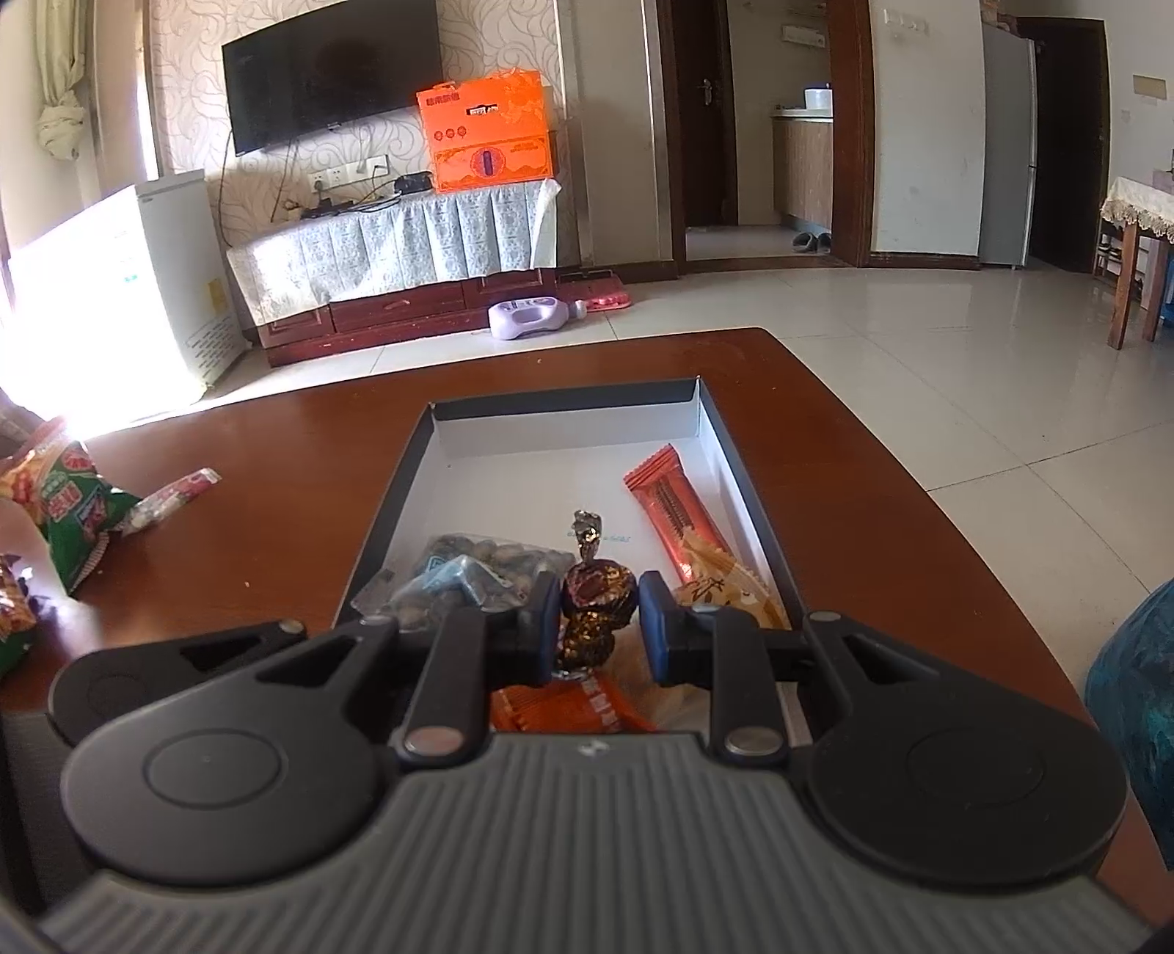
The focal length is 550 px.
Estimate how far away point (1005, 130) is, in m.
1.887
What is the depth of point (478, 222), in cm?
164.7
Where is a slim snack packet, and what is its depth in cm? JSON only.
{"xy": [662, 488], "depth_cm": 26.4}
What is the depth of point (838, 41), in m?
1.806
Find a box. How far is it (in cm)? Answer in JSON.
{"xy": [486, 130], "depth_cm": 149.1}
